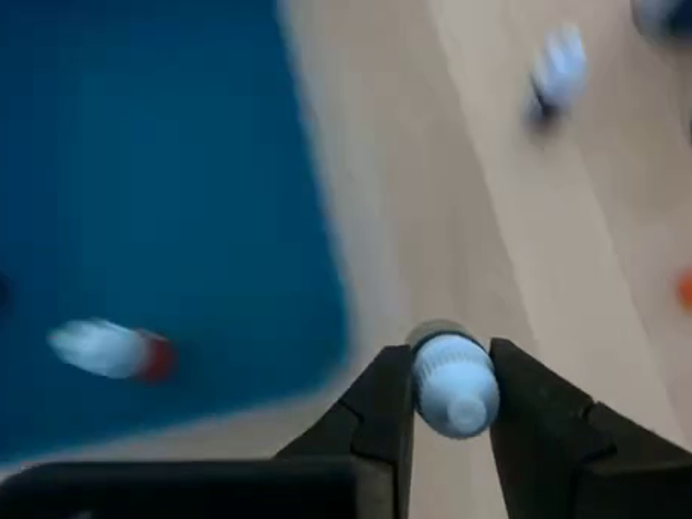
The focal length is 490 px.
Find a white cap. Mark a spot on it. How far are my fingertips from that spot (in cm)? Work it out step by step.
Where the fingertips would meet: pixel (451, 357), depth ≈ 10.9 cm
White cap: pixel (102, 347), depth ≈ 17.7 cm
Ahead = object depth − fingertip depth = 17.7 − 10.9 = 6.8 cm
Right of the fingertips ≈ -12.1 cm
Down from the fingertips ≈ 0.8 cm
Total distance = √(ahead² + right² + down²) = √(6.8² + (-12.1)² + 0.8²) = 13.9 cm
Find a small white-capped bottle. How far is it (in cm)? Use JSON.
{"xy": [457, 391], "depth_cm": 8.4}
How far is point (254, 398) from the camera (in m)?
0.214
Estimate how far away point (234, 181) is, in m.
0.249
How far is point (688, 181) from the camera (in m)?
0.247
